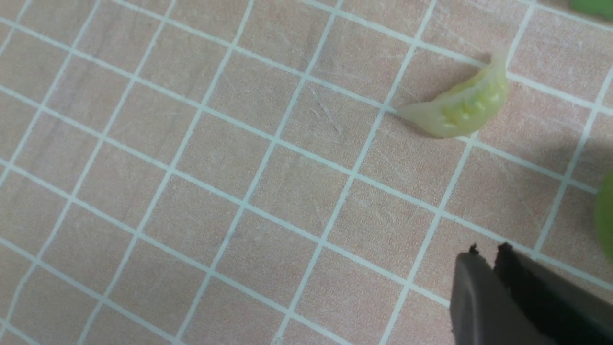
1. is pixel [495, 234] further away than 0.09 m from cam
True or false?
True
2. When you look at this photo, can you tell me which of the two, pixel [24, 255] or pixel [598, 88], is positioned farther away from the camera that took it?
pixel [24, 255]
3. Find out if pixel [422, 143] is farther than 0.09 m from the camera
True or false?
True
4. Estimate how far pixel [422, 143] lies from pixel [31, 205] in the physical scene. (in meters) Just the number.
0.23
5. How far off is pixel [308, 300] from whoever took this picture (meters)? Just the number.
0.23
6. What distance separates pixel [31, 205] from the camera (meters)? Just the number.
0.26
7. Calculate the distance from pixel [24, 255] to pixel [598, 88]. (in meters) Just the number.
0.33
